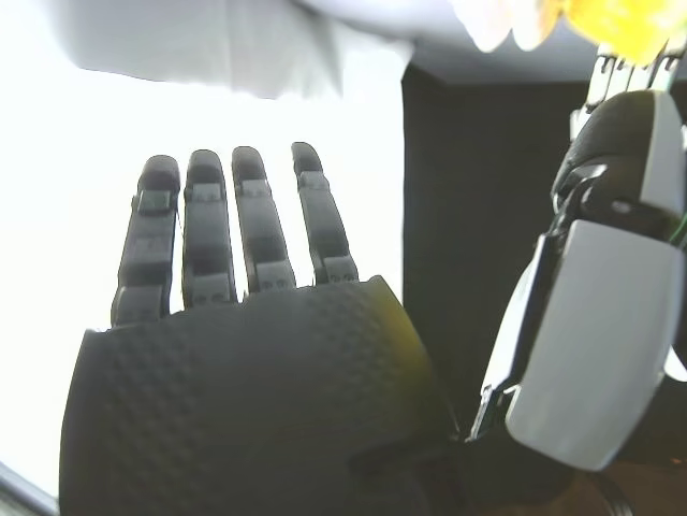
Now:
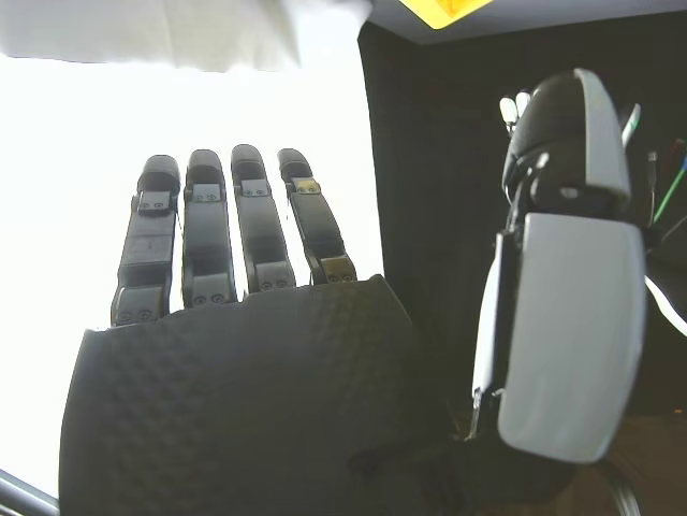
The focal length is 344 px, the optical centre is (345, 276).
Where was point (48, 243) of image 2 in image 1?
[96, 252]
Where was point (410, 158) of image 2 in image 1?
[435, 191]
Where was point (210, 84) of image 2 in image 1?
[262, 109]
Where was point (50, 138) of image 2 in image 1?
[110, 150]
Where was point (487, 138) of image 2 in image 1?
[511, 178]
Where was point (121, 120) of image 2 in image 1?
[177, 138]
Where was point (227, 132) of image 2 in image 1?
[271, 156]
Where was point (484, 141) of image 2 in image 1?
[508, 181]
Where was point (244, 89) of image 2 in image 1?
[291, 116]
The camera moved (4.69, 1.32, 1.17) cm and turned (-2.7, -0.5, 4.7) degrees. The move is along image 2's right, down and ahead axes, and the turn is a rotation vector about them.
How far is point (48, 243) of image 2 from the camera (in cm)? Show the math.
Match in image 1: (96, 252)
Lens distortion: too large to triangulate
Depth ≈ 33.6 cm
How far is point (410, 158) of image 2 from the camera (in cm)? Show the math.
Match in image 1: (435, 191)
Lens distortion: small
Without the rotation = (435, 191) rotated by (2.7, 0.5, -4.7) degrees = (431, 166)
Parallax in x = 431 − 410 = 21 px
Pixels from centre = 431 − 345 = 86 px
Depth = (focal length × move right − pixels from centre × move ahead) / parallax = (344 × 4.69 − 86 × 1.17) / 21 = (1613.36 − 100.62) / 21 = 1512.74 / 21 = 72.0 cm
